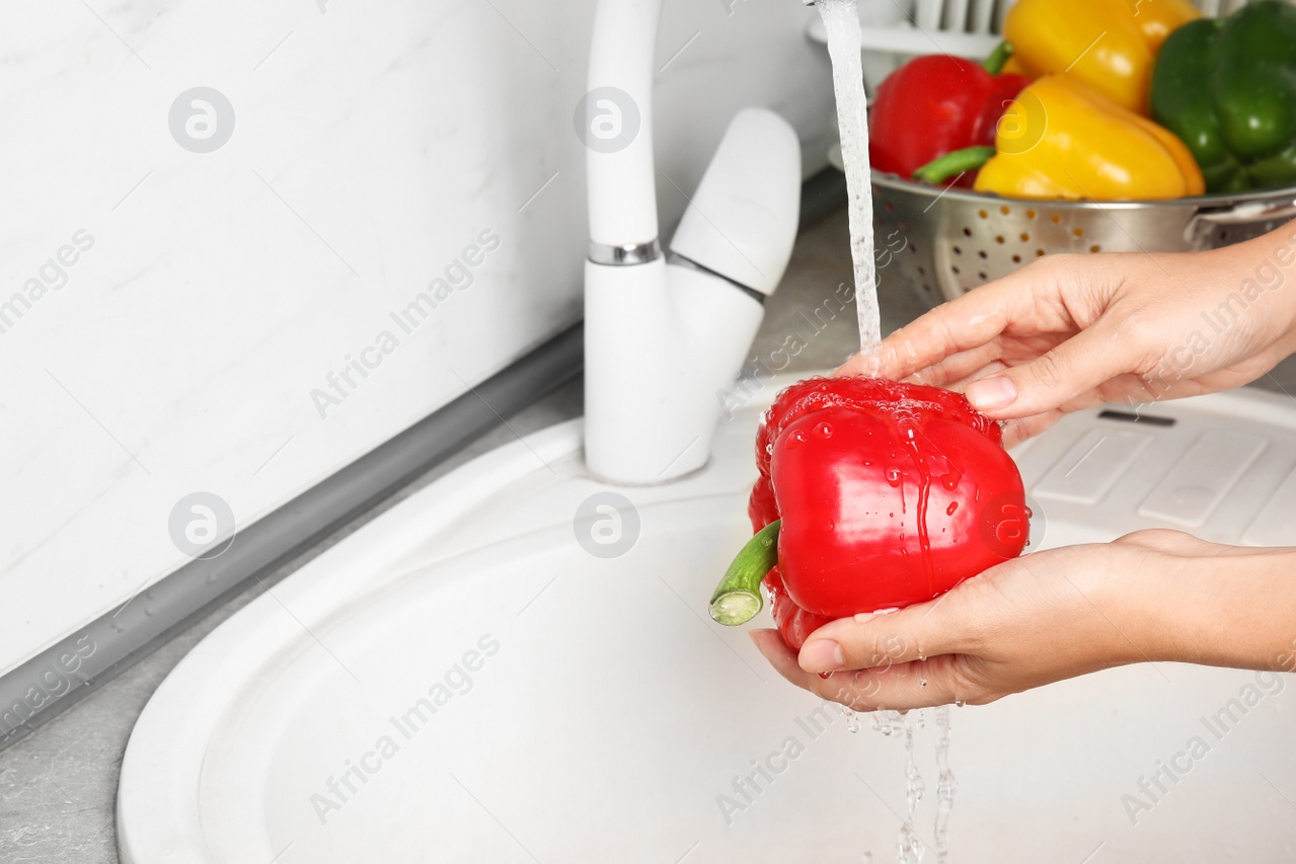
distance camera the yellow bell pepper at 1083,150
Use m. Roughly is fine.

1.04 m

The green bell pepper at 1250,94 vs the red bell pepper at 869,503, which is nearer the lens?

The red bell pepper

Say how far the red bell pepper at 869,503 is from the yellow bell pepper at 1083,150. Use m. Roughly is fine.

0.31 m

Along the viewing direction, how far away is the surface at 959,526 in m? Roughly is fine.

0.79 m

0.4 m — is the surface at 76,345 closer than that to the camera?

Nope

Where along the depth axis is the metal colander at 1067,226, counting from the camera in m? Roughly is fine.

1.01 m

